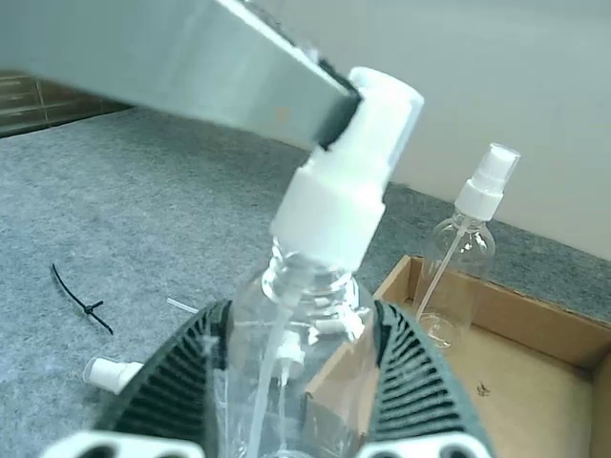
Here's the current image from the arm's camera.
| width (the white cap located at 478,200) | 18 mm. |
| the white cap located at 478,200 depth estimate | 249 mm. |
| length of the white cap located at 478,200 | 42 mm. |
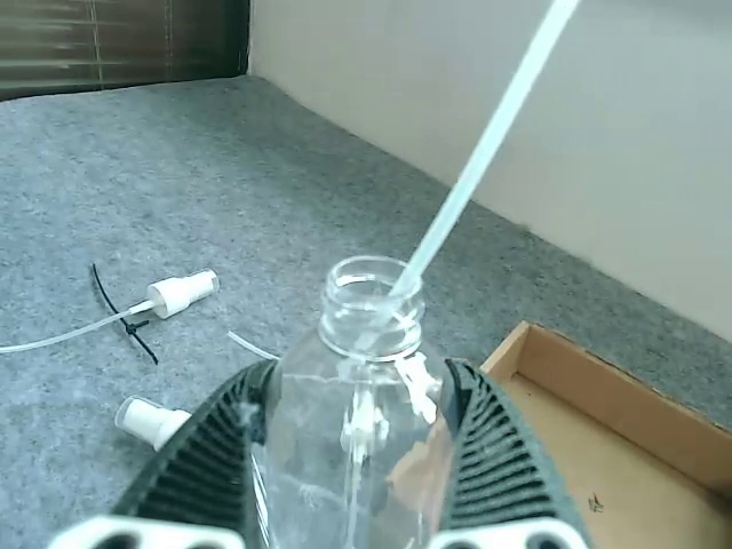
| the white cap located at 172,294 depth estimate | 324 mm. |
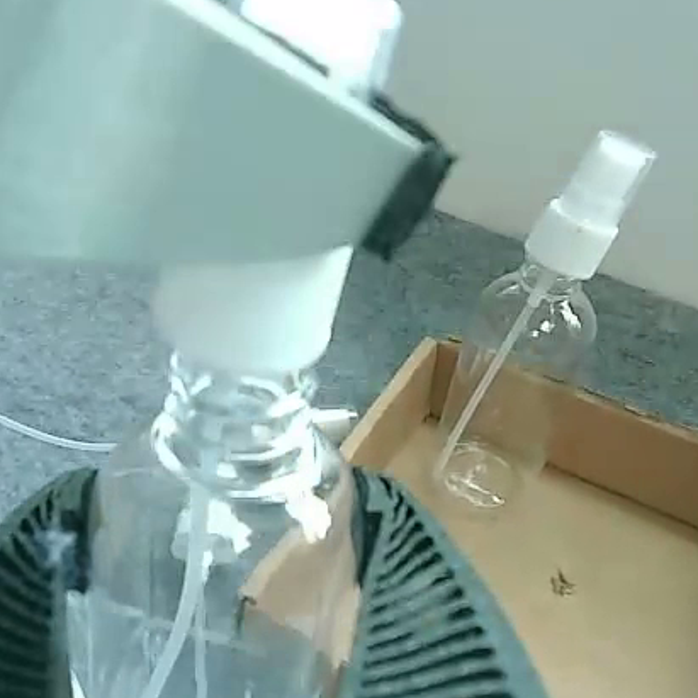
| the bottle located at 530,333 depth estimate | 259 mm. |
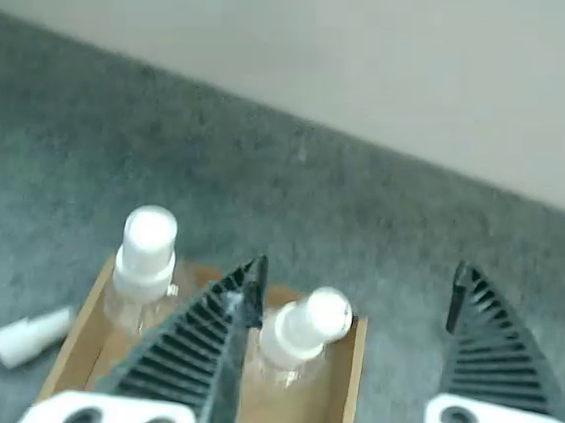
| the white cap located at 296,333 depth estimate | 167 mm. |
